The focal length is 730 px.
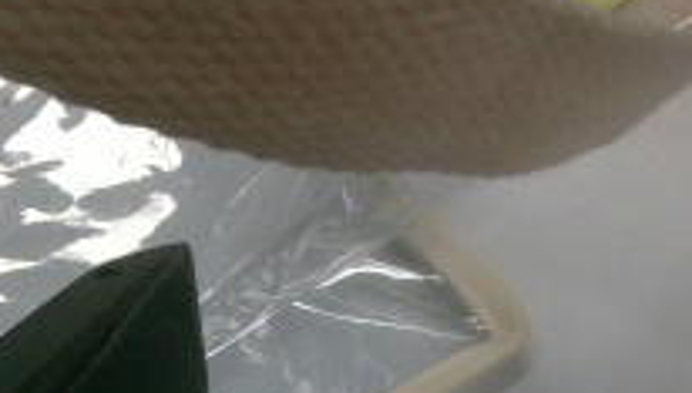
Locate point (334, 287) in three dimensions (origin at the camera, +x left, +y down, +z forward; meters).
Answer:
(0.002, 0.024, 0.192)

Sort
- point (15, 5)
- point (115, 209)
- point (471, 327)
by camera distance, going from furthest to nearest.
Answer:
point (115, 209), point (471, 327), point (15, 5)

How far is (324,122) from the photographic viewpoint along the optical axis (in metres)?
0.062

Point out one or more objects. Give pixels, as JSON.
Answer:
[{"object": "clear plastic bag", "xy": [68, 159]}]

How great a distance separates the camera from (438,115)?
0.215ft

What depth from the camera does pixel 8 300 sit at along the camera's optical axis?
19.1 cm

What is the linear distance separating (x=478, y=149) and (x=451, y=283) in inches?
4.79

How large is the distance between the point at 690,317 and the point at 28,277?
6.93 inches

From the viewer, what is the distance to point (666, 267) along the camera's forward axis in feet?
0.682

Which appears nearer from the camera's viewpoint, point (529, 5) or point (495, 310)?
point (529, 5)

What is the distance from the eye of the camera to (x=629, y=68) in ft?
0.236

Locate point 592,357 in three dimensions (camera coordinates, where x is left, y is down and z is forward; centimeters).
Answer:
(-6.4, 4.2, 18.1)

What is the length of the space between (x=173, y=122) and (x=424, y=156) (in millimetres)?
23

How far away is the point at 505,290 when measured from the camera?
0.633 ft

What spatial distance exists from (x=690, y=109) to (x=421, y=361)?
174 millimetres

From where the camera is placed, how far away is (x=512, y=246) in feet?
0.697

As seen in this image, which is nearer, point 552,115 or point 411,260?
point 552,115

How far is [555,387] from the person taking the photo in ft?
0.570
